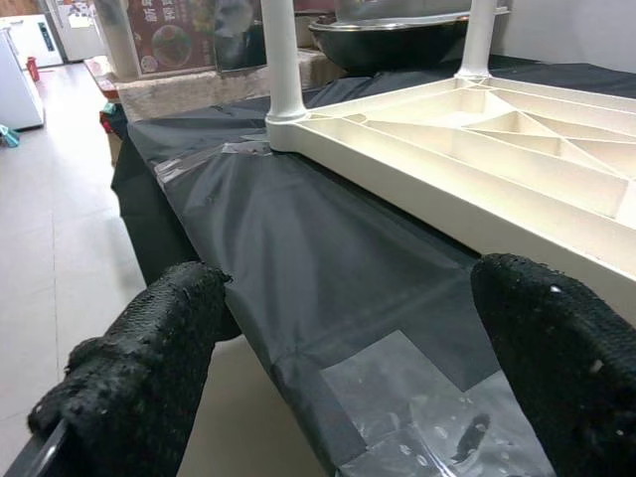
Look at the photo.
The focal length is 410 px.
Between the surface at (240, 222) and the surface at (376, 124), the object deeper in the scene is the surface at (376, 124).
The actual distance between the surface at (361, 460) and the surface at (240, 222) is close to 8.6 in.
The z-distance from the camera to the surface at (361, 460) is 6.5 in.
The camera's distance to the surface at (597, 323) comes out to 2.5 in.
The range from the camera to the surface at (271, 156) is 17.5 in.
